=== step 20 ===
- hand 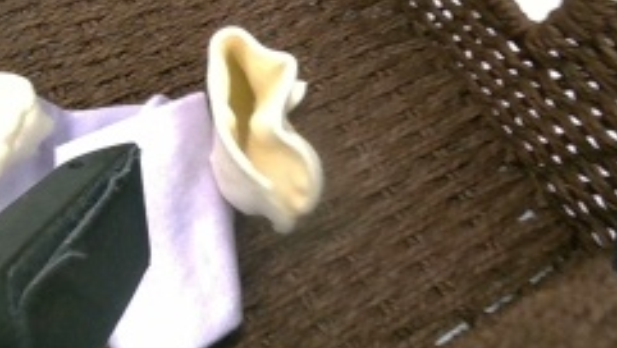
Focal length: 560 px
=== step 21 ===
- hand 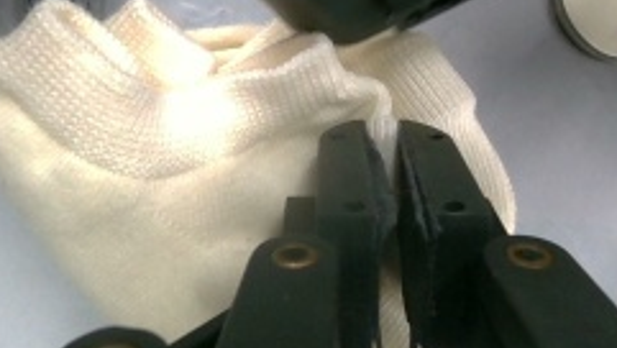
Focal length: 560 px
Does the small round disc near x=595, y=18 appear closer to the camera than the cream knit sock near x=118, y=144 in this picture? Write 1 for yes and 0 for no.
0

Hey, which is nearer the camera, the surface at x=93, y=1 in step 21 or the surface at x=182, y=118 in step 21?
the surface at x=182, y=118 in step 21

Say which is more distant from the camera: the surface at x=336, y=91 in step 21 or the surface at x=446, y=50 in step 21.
the surface at x=446, y=50 in step 21

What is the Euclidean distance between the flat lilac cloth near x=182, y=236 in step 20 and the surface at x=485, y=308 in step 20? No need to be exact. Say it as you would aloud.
one hundred twenty-seven millimetres

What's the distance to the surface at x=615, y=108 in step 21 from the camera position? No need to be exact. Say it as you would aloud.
one hundred seventy-seven millimetres

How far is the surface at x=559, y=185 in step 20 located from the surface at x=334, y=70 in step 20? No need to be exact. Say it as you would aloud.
one hundred thirteen millimetres

